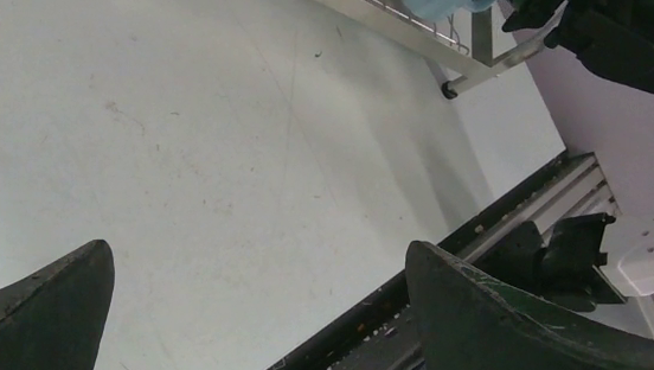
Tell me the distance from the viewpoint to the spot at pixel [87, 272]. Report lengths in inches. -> 4.8in
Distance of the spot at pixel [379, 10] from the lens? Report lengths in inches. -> 20.8in
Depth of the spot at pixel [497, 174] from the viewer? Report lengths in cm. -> 69.7cm
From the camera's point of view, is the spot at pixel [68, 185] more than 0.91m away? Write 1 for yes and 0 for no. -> 0
